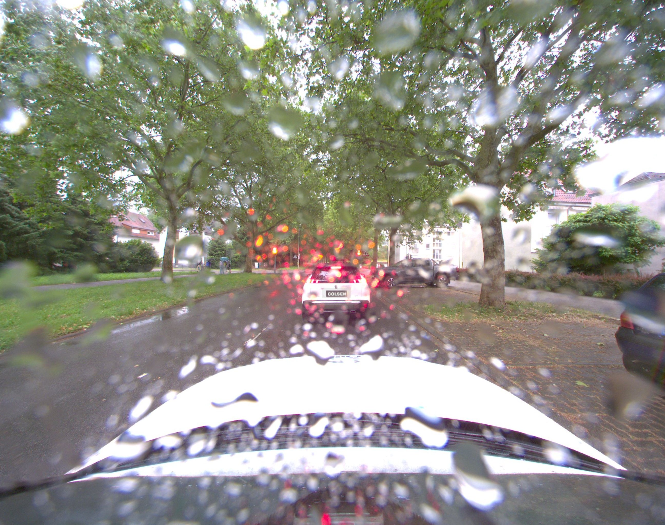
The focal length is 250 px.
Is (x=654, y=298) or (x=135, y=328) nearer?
(x=654, y=298)

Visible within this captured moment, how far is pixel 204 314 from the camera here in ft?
24.4

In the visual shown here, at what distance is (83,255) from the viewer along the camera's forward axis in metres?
23.9

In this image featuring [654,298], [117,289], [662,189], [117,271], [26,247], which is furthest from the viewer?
[117,271]

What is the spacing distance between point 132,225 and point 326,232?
149 ft

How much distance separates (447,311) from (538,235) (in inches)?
820

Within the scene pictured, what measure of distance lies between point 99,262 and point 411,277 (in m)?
30.5

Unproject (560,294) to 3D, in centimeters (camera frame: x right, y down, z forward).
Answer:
(991, 149, 1106)

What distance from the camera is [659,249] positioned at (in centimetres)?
1383

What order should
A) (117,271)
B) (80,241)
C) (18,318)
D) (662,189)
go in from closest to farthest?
1. (18,318)
2. (662,189)
3. (80,241)
4. (117,271)

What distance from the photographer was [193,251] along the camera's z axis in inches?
2031

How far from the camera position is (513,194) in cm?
963

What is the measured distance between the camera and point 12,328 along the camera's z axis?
5.08 metres

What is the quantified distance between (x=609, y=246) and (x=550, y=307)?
27.5 feet

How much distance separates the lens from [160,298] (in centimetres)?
928

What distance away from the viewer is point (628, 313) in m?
3.13

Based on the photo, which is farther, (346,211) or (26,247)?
(346,211)

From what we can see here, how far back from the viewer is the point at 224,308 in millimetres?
8375

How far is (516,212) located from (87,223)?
34325 mm

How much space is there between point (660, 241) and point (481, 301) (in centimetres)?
1170

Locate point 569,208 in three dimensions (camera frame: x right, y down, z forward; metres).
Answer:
(20.57, -4.59, 22.02)

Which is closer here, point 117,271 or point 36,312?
point 36,312

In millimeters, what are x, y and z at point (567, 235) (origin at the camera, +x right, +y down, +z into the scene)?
(12593, -1363, 13617)
